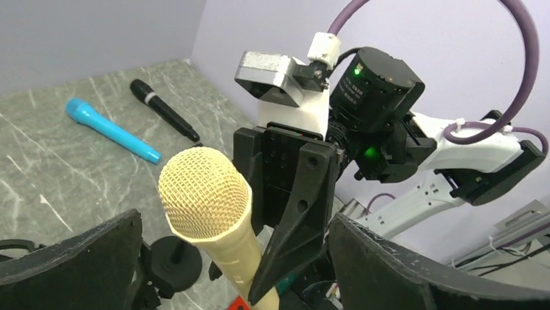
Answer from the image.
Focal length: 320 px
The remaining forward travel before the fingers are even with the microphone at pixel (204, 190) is 0.013 m.
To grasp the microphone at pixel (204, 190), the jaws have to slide left.
